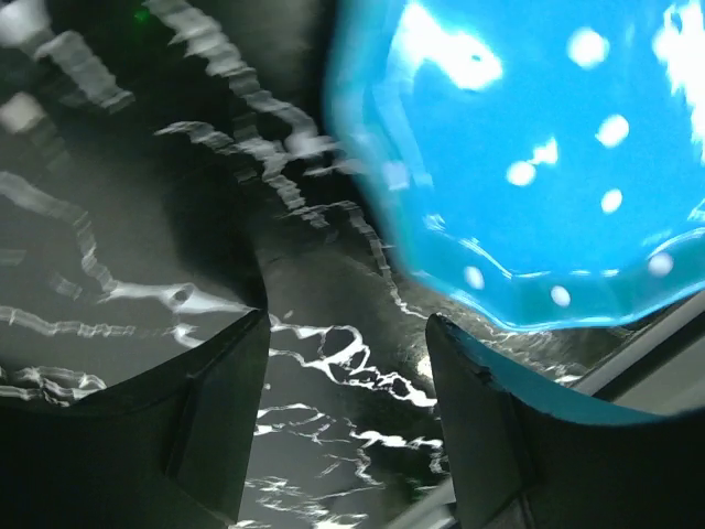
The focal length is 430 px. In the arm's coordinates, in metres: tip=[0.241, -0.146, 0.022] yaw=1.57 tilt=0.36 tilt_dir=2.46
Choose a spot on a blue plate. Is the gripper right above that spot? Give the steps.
Blue plate: pixel (524, 135)
Going straight down, the gripper lands at: (340, 300)
Gap right in the picture ≈ 0.057 m
Gap up in the picture ≈ 0.060 m
Picture right, in the arm's axes = (cos(yaw), sin(yaw)) = (cos(1.57), sin(1.57)) = (0.001, 1.000)
Picture up, in the arm's axes = (-sin(yaw), cos(yaw)) = (-1.000, 0.001)
Move = gap right · picture right + gap up · picture up = 0.057 · (0.001, 1.000) + 0.060 · (-1.000, 0.001) = (-0.060, 0.057) m
Target = tip + move = (0.241, -0.146) + (-0.060, 0.057) = (0.181, -0.089) m
Length of the move = √((-0.060)² + 0.057²) = 0.083 m
Lined up (within 0.02 m)? 0.083 ≥ 0.02, so no
